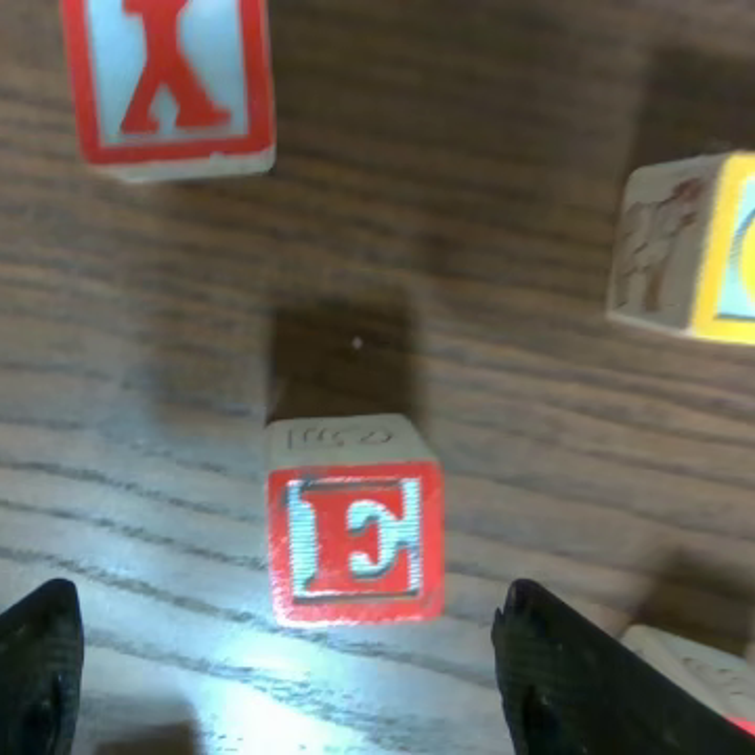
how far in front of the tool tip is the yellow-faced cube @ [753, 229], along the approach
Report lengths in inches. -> 1.4 inches along the approach axis.
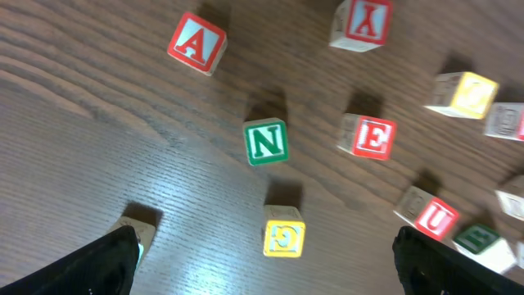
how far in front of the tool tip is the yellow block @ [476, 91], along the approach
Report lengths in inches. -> 5.1 inches along the approach axis.
